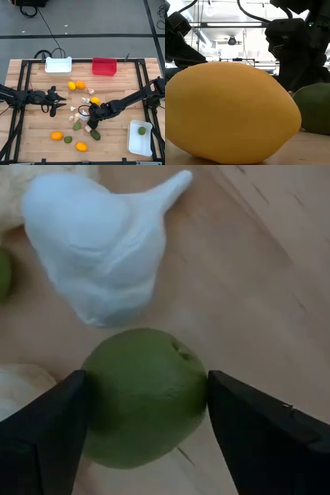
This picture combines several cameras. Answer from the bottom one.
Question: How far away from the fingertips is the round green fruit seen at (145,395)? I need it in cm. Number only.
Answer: 1.6

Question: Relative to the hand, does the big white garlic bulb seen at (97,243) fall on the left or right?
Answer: left

